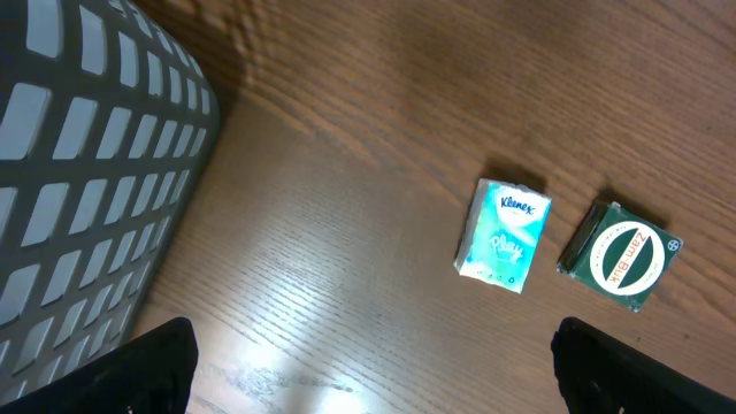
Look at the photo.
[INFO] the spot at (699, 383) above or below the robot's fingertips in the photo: below
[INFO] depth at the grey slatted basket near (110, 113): 6.0 inches
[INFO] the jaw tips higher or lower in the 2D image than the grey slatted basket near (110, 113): lower
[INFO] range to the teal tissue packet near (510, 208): 10.8 inches
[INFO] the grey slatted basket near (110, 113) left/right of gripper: left
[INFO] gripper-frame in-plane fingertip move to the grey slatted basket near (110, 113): left by 4.2 inches and up by 1.6 inches
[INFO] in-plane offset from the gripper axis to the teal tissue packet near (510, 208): right by 4.0 inches and down by 1.9 inches
